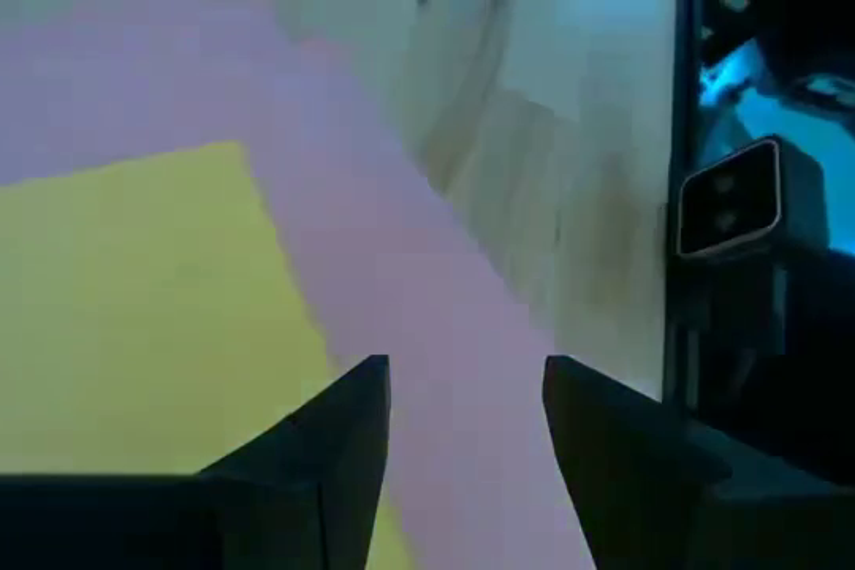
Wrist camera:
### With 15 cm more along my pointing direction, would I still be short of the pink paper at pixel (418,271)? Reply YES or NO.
NO

